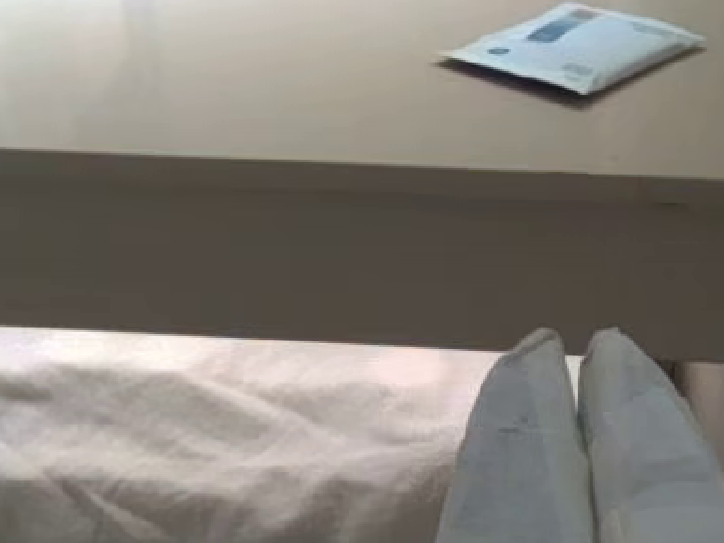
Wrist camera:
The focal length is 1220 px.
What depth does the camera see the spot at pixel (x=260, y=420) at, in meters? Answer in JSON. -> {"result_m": 0.917}
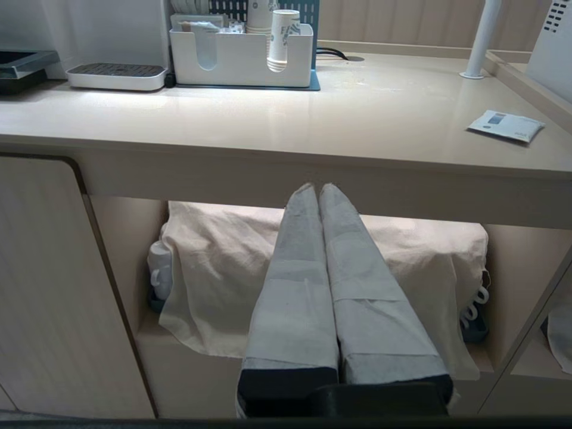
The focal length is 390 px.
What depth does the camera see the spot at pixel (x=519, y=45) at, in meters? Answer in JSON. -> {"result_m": 1.096}
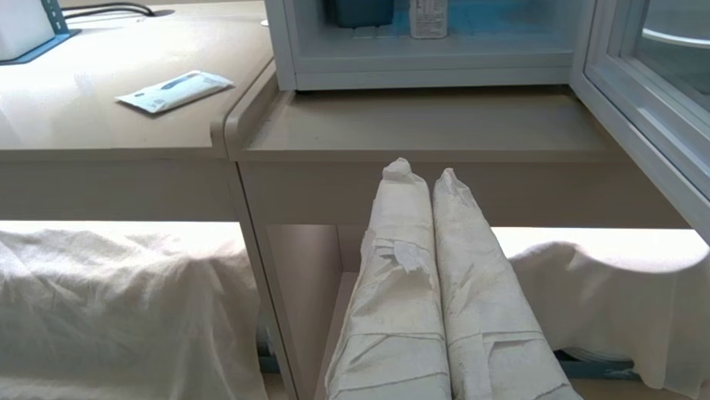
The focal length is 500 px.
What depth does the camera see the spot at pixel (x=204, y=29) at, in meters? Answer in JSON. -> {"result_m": 0.977}
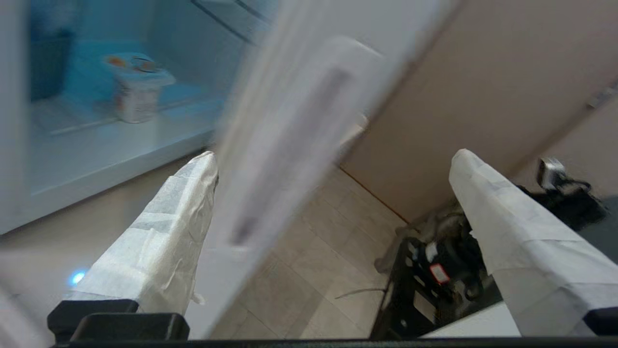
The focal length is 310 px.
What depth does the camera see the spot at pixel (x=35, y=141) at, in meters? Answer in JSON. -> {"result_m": 0.320}
